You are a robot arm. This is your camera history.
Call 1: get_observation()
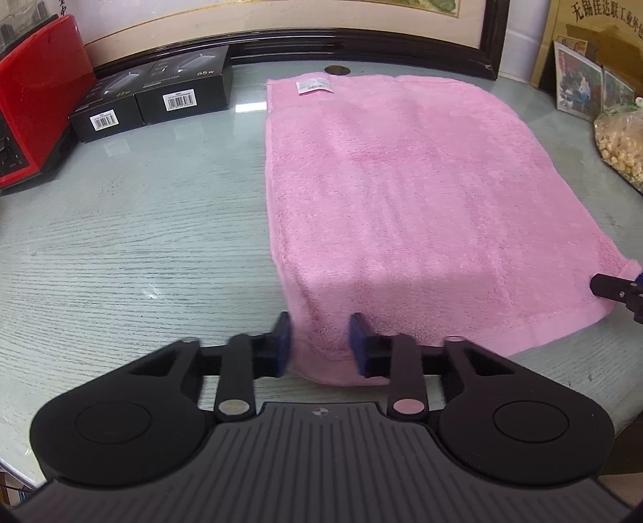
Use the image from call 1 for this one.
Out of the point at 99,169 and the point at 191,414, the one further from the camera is the point at 99,169.
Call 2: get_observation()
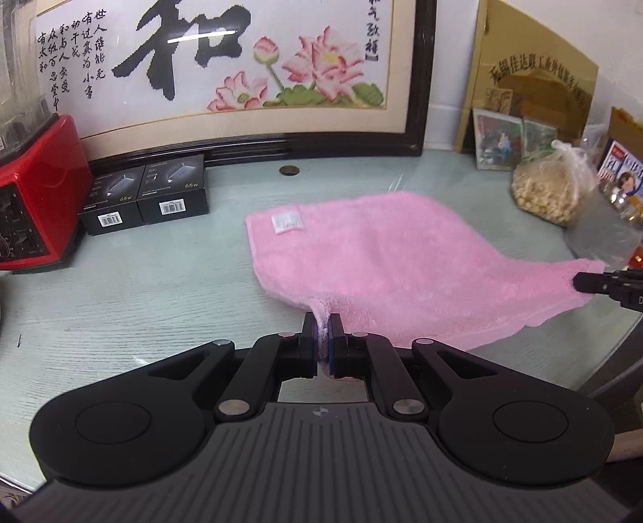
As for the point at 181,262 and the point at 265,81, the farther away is the point at 265,81.
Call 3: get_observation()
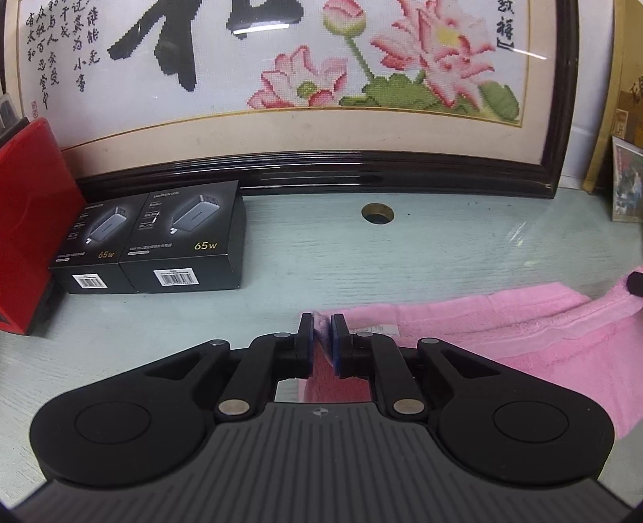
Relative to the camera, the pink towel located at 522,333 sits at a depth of eight inches.
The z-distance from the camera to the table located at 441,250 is eleven inches.
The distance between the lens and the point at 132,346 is eight inches.
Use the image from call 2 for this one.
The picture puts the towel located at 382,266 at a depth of fourteen inches.
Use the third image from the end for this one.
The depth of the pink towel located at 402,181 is nine inches.
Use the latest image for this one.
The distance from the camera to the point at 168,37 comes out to nine inches.
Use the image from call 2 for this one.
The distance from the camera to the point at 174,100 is seventeen inches.
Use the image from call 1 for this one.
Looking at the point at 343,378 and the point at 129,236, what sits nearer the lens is the point at 343,378.
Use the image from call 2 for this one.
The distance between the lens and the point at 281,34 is sixteen inches.
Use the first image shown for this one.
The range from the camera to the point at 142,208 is nine inches.
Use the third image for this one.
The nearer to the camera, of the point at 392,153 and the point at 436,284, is the point at 436,284.
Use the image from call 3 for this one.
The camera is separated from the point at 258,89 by eleven inches.
